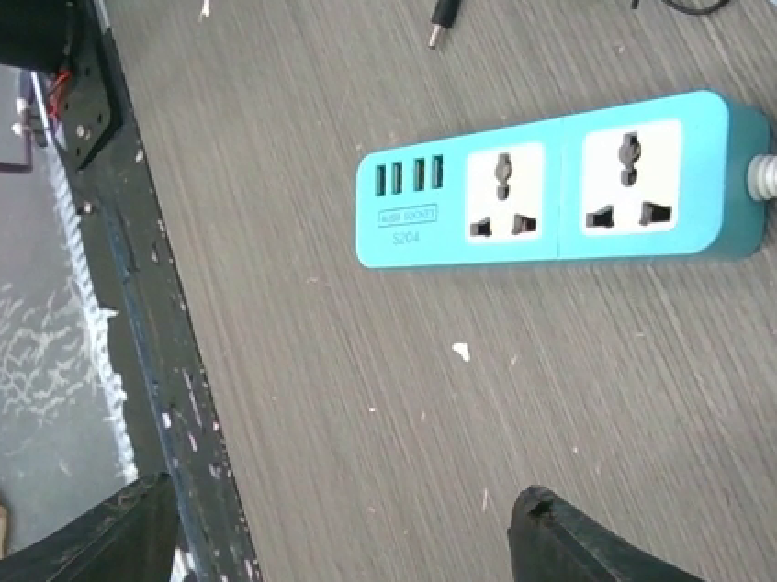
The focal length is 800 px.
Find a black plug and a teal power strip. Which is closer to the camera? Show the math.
Black plug: pixel (449, 0), depth ≈ 33.3 cm
Teal power strip: pixel (610, 184), depth ≈ 25.8 cm
Compare the depths: 25.8 < 33.3
Closer: teal power strip
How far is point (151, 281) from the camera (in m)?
0.536
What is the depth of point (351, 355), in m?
0.399
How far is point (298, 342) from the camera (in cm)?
42.9
